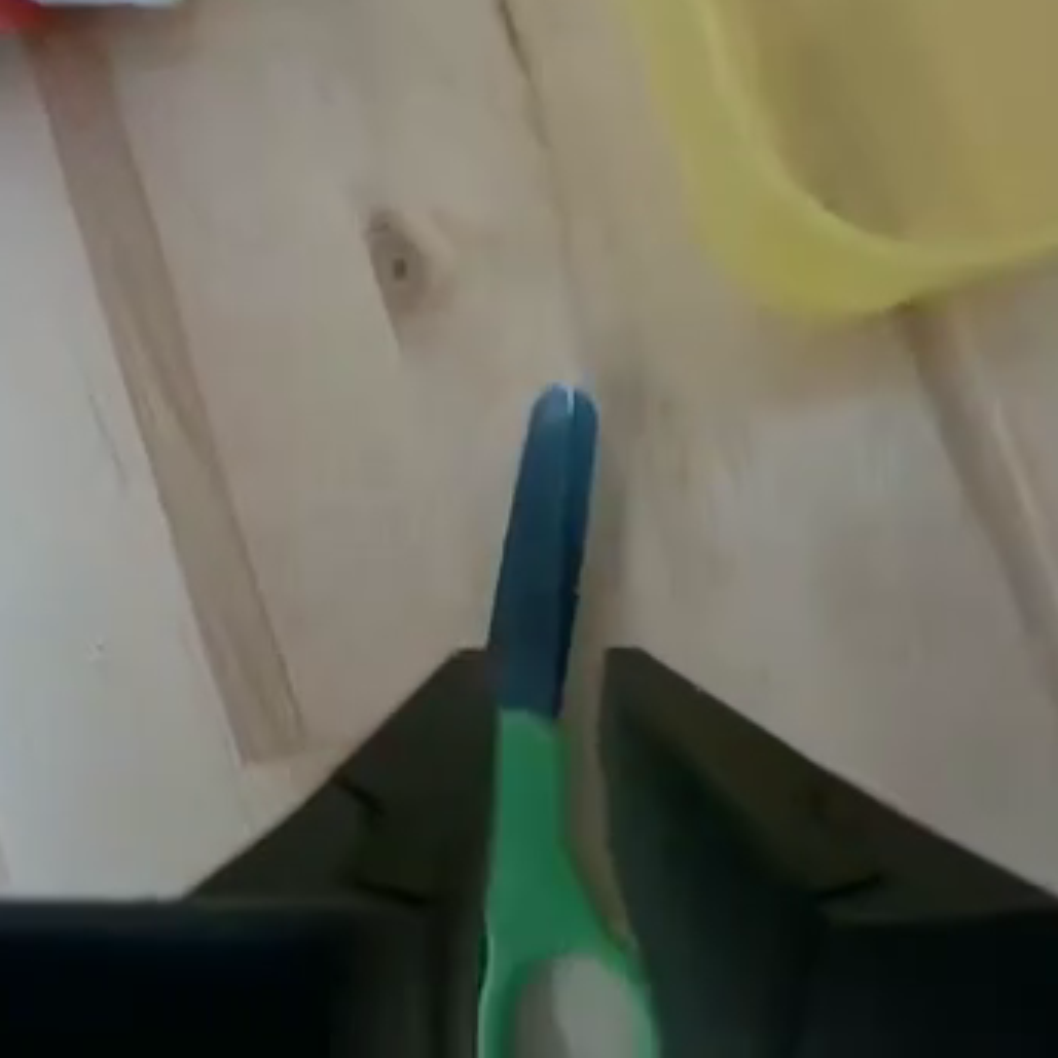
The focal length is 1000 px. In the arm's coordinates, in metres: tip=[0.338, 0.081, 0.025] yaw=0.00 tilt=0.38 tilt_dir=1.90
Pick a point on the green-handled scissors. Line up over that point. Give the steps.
Green-handled scissors: at (544, 609)
Going straight down, the gripper lands at: (565, 646)
Gap right in the picture ≈ -0.003 m
Gap up in the picture ≈ 0.005 m
Picture right, in the arm's axes = (cos(yaw), sin(yaw)) = (cos(0.00), sin(0.00)) = (1.000, 0.000)
Picture up, in the arm's axes = (-sin(yaw), cos(yaw)) = (0.000, 1.000)
Move = gap right · picture right + gap up · picture up = -0.003 · (1.000, 0.000) + 0.005 · (0.000, 1.000) = (-0.003, 0.005) m
Target = tip + move = (0.338, 0.081) + (-0.003, 0.005) = (0.335, 0.086) m
Distance to move = √((-0.003)² + 0.005²) = 0.006 m
Lined up before the move (within 0.02 m)? 0.006 < 0.02, so yes
